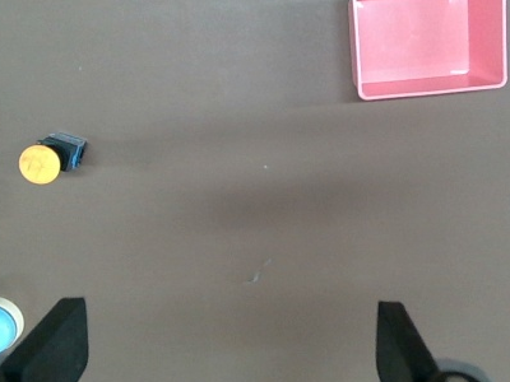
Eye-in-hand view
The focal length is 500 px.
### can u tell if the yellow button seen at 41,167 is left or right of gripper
left

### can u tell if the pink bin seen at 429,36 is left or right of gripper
right

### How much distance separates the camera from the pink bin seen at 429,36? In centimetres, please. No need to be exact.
53 centimetres

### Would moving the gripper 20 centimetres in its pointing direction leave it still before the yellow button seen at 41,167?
yes

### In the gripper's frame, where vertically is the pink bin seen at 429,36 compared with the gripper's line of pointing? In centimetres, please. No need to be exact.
up by 12 centimetres

